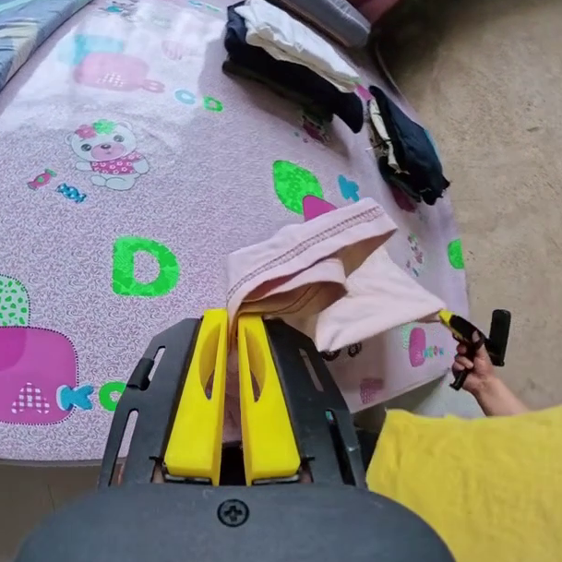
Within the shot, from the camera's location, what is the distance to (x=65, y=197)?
235 millimetres

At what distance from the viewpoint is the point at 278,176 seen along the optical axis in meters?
0.455

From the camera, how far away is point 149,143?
0.319 meters

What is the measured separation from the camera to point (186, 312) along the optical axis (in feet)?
0.986

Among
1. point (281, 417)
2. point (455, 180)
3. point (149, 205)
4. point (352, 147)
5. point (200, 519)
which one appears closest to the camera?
point (200, 519)

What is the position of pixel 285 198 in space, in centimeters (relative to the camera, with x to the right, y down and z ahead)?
(1.0, -14.7, 45.3)

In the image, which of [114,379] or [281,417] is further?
[114,379]

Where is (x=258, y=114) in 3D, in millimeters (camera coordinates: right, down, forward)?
(-35, -339, 469)

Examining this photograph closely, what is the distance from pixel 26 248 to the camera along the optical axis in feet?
0.643

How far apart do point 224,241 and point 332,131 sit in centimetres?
49.1

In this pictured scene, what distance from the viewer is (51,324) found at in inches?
7.87

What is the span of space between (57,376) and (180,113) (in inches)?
16.63

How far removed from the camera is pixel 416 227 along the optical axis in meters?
0.836

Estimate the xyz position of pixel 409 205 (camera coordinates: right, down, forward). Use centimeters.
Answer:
(45.0, -27.0, 83.7)

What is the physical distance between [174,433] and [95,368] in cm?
23.9

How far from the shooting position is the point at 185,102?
0.372 m

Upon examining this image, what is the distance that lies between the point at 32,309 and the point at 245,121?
46.2cm

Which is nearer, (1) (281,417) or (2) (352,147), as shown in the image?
(1) (281,417)

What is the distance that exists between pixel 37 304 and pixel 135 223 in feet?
0.498

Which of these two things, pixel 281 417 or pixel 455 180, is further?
pixel 455 180

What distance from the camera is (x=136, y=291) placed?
26.9cm

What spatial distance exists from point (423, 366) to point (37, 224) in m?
0.912

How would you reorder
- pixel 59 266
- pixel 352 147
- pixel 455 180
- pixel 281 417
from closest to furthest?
1. pixel 281 417
2. pixel 59 266
3. pixel 352 147
4. pixel 455 180
